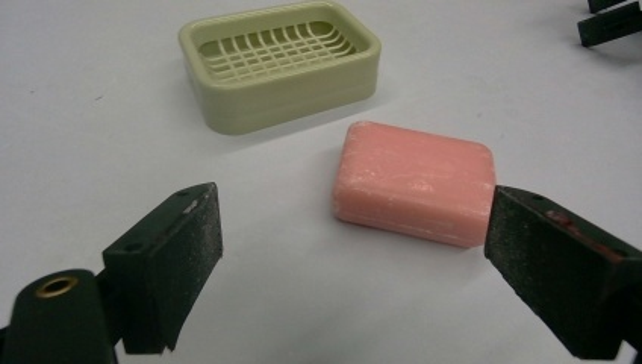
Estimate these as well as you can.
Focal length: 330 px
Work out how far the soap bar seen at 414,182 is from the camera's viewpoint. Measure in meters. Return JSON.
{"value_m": 0.150}
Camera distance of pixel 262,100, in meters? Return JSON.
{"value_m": 0.194}
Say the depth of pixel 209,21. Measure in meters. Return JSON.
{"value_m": 0.224}
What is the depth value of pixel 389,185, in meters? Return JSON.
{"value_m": 0.149}
